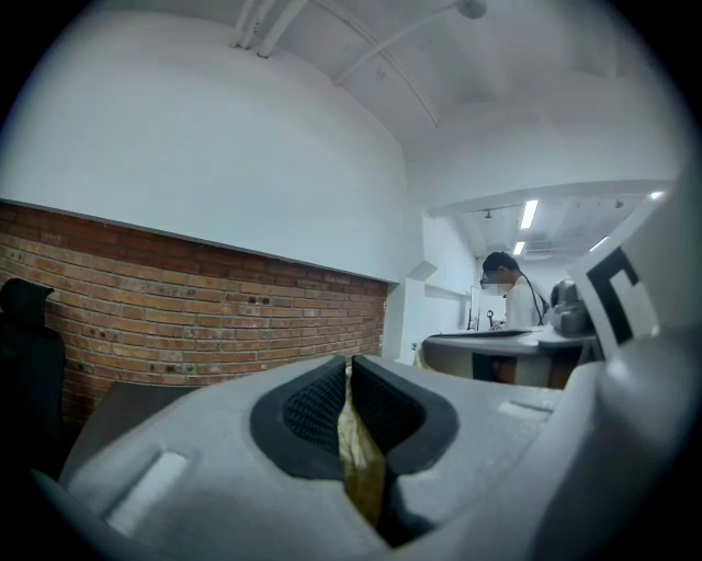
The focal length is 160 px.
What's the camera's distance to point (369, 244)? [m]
About 1.192 meters
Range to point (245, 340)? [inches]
About 29.0 inches
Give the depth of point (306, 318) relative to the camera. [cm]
About 98.7 centimeters
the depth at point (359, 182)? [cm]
About 112.2 centimeters
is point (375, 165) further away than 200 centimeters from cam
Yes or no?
No
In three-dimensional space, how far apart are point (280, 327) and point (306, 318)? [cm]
About 17.2 centimeters
